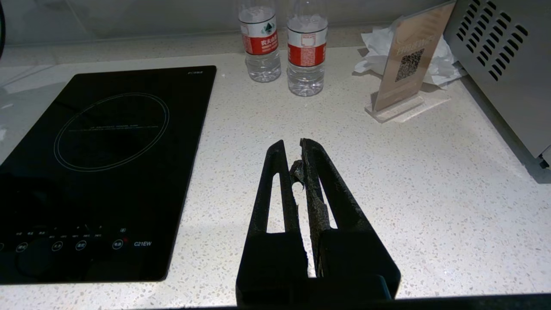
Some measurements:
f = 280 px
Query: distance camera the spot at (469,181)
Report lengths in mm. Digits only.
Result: 369
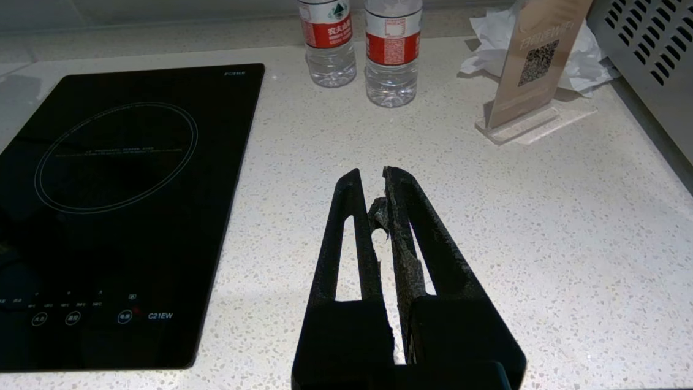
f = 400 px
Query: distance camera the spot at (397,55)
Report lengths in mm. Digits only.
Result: 446
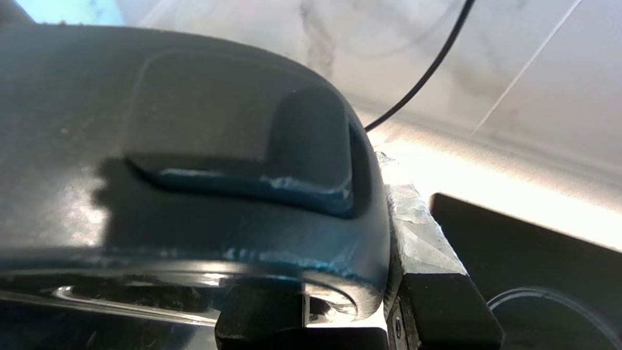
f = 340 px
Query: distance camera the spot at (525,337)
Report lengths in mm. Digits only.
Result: 351
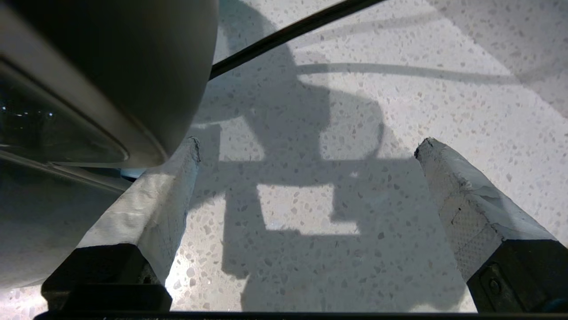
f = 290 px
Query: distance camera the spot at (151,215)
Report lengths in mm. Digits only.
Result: 86
